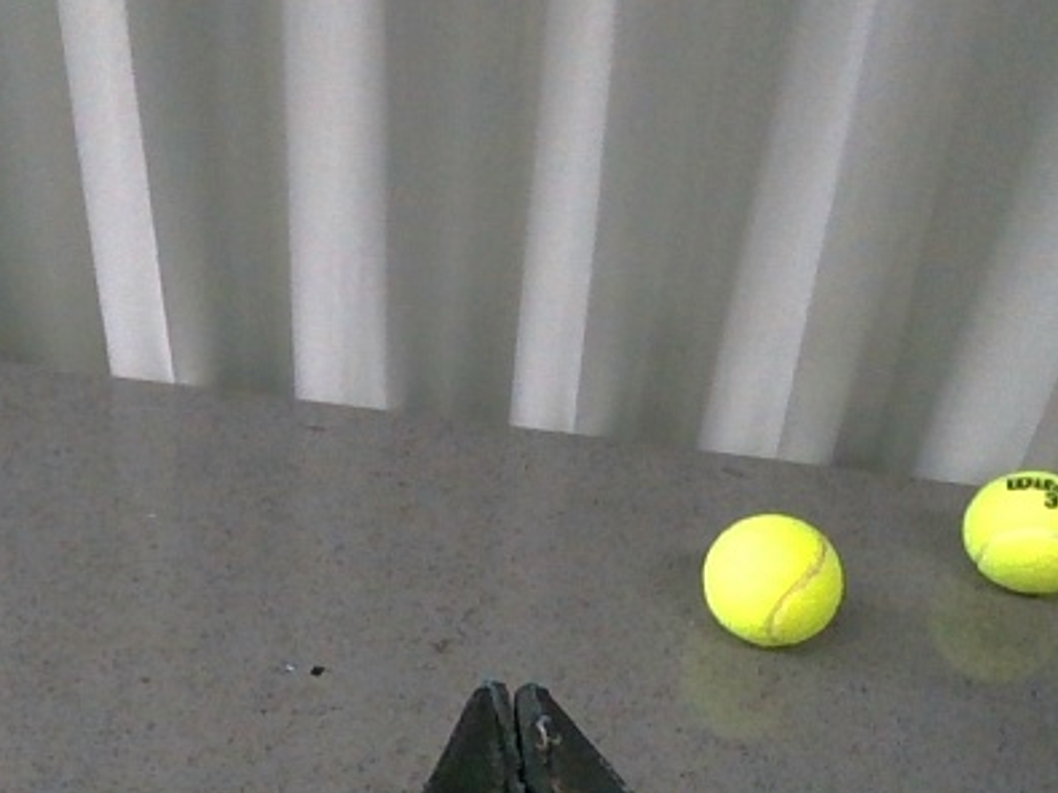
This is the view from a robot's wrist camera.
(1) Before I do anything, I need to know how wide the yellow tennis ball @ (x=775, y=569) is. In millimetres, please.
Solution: The yellow tennis ball @ (x=775, y=569): about 66mm.
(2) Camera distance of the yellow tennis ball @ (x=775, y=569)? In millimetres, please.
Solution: The camera is 520mm from the yellow tennis ball @ (x=775, y=569).
